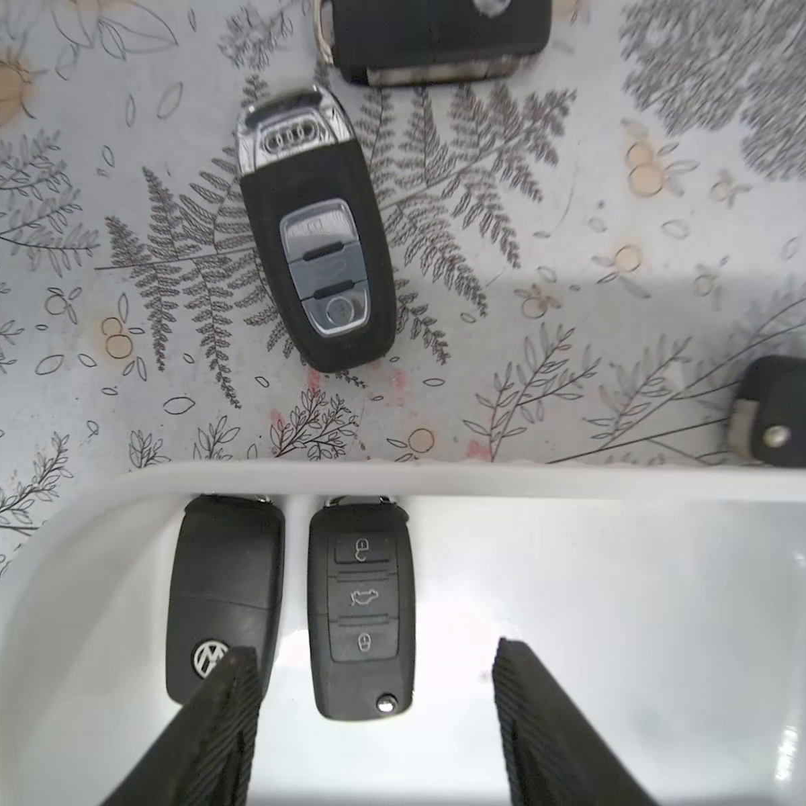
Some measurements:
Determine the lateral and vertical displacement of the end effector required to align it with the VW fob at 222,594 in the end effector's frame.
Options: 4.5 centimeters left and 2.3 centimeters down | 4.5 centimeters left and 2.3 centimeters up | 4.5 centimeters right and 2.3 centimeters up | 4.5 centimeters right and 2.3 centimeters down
4.5 centimeters left and 2.3 centimeters down
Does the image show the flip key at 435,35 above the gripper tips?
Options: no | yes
yes
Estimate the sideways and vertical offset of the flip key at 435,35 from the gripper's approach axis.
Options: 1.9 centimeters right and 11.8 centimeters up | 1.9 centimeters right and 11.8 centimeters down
1.9 centimeters right and 11.8 centimeters up
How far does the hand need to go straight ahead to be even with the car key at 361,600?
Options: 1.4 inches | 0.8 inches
1.4 inches
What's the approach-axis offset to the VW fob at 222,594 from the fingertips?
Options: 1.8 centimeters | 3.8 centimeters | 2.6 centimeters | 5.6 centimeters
3.8 centimeters
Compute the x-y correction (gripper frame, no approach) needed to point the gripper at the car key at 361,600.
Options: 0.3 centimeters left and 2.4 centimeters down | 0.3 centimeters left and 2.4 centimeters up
0.3 centimeters left and 2.4 centimeters down
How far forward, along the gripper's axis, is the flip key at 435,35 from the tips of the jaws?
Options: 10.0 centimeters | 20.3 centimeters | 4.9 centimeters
10.0 centimeters
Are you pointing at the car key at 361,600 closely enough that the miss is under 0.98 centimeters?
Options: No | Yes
No
